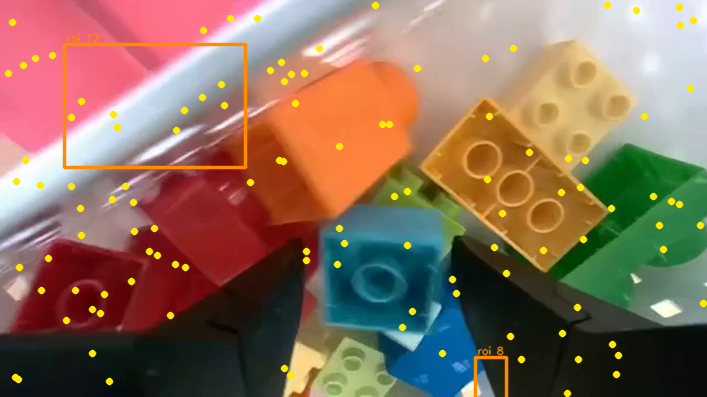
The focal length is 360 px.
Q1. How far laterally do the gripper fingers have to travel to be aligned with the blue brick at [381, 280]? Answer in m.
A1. 0.002m left

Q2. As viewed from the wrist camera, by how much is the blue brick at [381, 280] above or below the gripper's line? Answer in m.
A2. 0.002m down

